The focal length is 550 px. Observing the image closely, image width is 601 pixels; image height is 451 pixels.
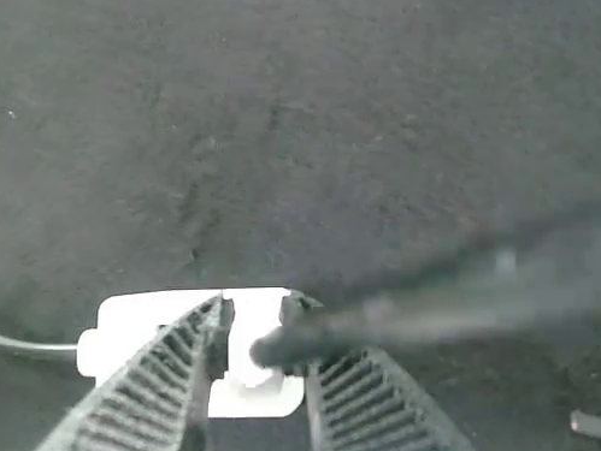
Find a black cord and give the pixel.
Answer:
(484,286)

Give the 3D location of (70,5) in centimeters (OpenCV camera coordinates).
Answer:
(-6.3, -6.1, 15.3)

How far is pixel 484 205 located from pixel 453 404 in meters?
0.048

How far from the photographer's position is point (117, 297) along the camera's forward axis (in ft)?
0.467

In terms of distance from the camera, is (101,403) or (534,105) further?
(534,105)

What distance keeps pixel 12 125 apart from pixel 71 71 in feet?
0.075

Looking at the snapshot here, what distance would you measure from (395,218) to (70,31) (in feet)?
0.336

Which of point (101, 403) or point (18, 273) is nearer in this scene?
point (101, 403)

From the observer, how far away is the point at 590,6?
128 mm

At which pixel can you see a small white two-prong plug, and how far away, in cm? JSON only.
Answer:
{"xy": [241, 358], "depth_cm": 11.9}

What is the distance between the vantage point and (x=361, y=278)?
5.26 inches

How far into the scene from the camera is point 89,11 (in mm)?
152

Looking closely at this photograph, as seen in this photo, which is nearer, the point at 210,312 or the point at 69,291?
the point at 210,312

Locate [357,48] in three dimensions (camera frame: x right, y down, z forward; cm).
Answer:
(1.4, -4.4, 13.7)

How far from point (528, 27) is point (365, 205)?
56 mm

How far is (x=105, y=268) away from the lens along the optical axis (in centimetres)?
14.6

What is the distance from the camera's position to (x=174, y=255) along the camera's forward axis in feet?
0.468

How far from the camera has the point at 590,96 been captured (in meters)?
0.127

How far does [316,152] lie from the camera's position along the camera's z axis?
0.451 feet
